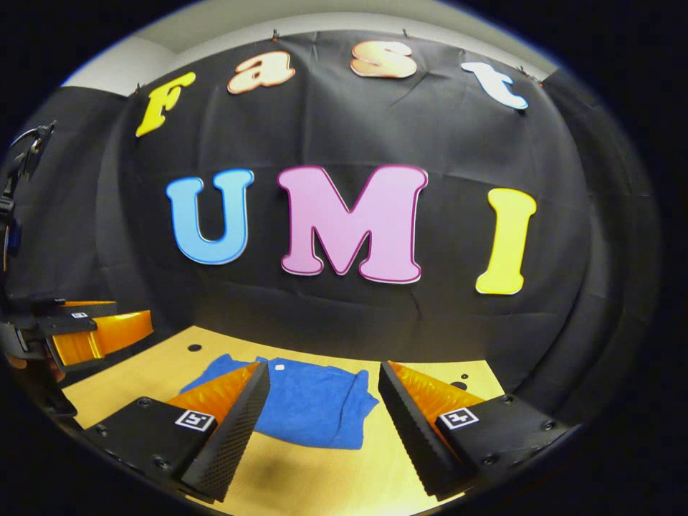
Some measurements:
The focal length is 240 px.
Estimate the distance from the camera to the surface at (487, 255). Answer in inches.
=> 20.4
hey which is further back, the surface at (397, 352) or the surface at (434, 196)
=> surface at (397, 352)
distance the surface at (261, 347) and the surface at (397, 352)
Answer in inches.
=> 17.7
